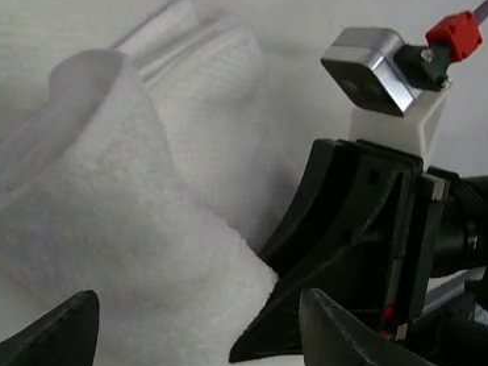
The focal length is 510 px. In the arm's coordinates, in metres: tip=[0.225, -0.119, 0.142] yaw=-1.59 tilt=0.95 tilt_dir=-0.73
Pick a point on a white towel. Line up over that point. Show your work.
White towel: pixel (130, 194)
Where the gripper would land: (99, 252)
Error right in the picture ≈ 0.005 m
Error up in the picture ≈ 0.023 m
Picture right, in the arm's axes = (cos(yaw), sin(yaw)) = (cos(-1.59), sin(-1.59)) = (-0.019, -1.000)
Picture up, in the arm's axes = (-sin(yaw), cos(yaw)) = (1.000, -0.019)
Move = error right · picture right + error up · picture up = 0.005 · (-0.019, -1.000) + 0.023 · (1.000, -0.019) = (0.023, -0.005) m
Target = tip + move = (0.225, -0.119) + (0.023, -0.005) = (0.248, -0.124) m
Length of the move = √(0.023² + (-0.005)²) = 0.024 m
Already lined up (within 0.02 m)? 0.024 ≥ 0.02, so no
